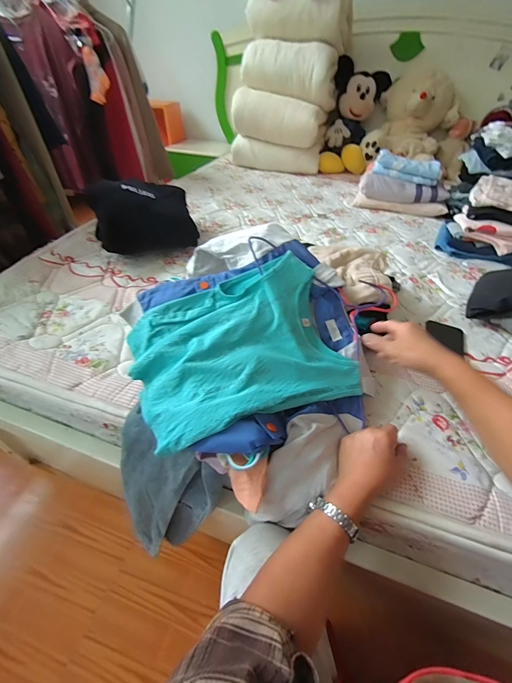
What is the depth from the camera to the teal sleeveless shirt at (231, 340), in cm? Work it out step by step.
Opposite edges: (146, 425), (354, 361)
Real span across the line of sight ~ 36.2 cm
Span in pixels = sqrt((354 - 146)**2 + (425 - 361)**2) = 218 px
Focal length ~ 290 px
Distance from the camera = focal length * real span / span in pixels = 290 * 36.2 / 218 = 48.2 cm
